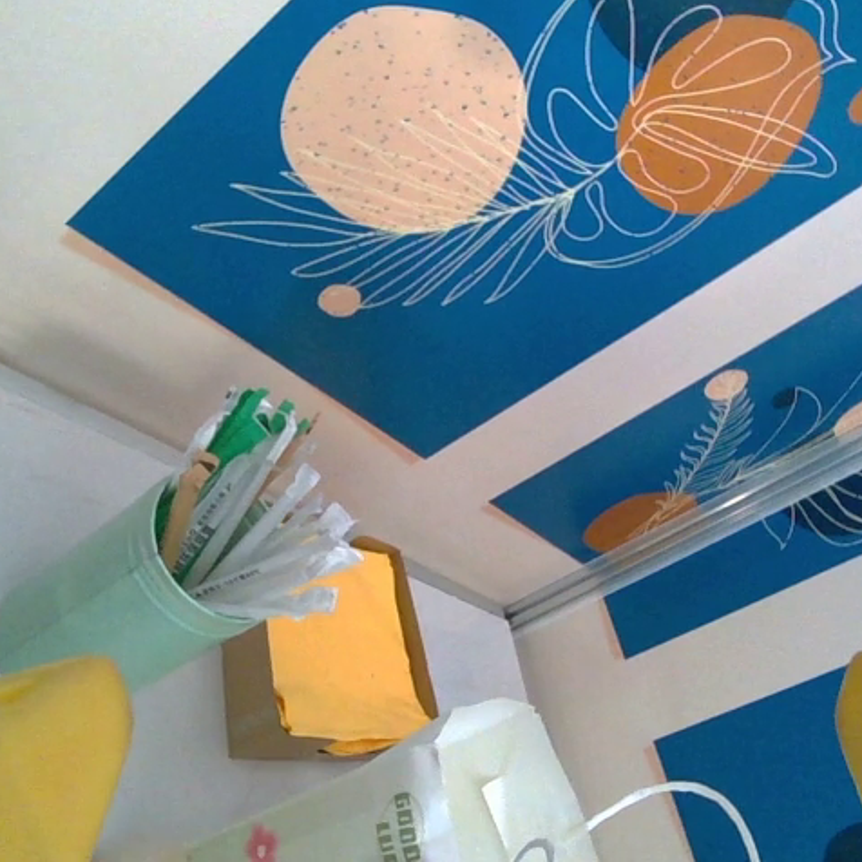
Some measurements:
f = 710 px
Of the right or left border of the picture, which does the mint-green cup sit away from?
right
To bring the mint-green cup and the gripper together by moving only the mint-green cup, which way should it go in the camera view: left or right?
right
